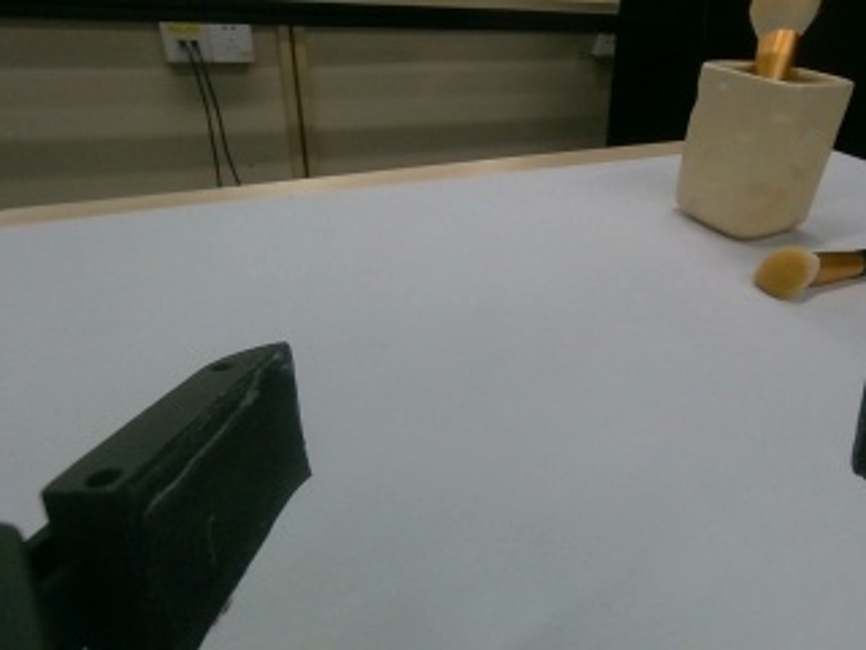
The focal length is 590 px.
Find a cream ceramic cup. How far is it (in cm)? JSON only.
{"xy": [764, 125], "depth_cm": 37.9}
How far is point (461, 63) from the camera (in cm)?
157.6
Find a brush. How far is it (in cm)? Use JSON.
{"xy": [796, 269], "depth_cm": 34.8}
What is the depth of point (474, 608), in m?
0.173
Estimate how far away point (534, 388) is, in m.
0.262
